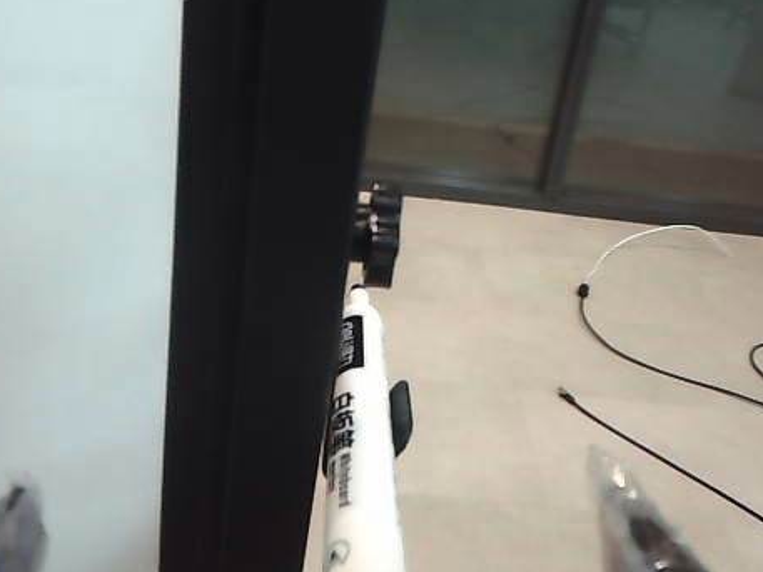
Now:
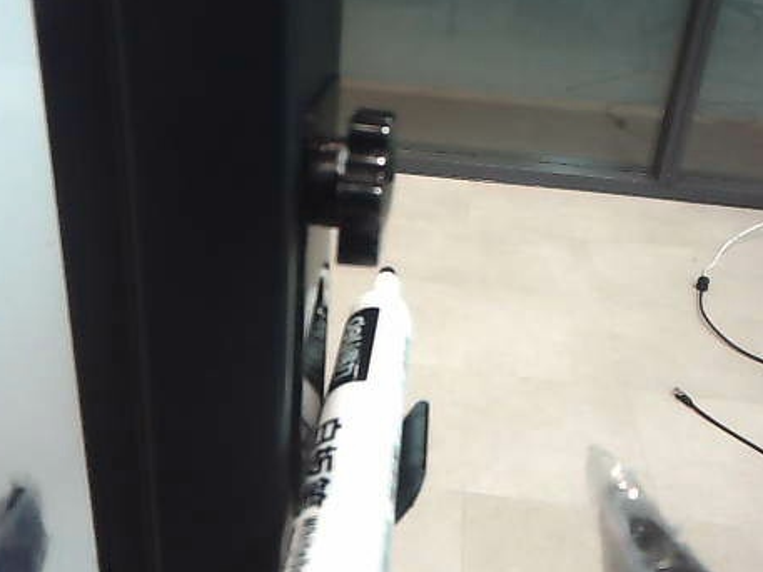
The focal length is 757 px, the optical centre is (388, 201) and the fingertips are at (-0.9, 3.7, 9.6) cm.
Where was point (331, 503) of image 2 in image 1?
[356, 446]
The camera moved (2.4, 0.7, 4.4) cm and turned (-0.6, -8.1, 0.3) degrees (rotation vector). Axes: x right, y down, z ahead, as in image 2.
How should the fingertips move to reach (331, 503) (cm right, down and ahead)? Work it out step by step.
Match in image 1: (356, 446)
Lens distortion: small
Without the rotation = (356, 446) rotated by (0.6, 8.1, -0.3) degrees = (464, 438)
Disparity in x = 464 - 331 = 133 px
Pixels from centre = 464 - 388 = 76 px
Depth = (focal length × move right - pixels from centre × move ahead) / disparity = (757 × 2.4 - 76 × 4.4) / 133 = (1816.8 - 334.4) / 133 = 1482.4 / 133 = 11.1 cm
Right of the camera = (x - centre x) × depth / focal length = (331 - 388) × 11.1 / 757 = -0.8 cm
Down from the camera = (y - centre y) × depth / focal length = (503 - 201) × 11.1 / 757 = 4.4 cm
Offset = (right, down, depth) - fingertips = (-0.8, 4.4, 11.1) - (-0.9, 3.7, 9.6) = (0.1, 0.7, 1.5) cm
Would closing now pinch that exact spot? maybe
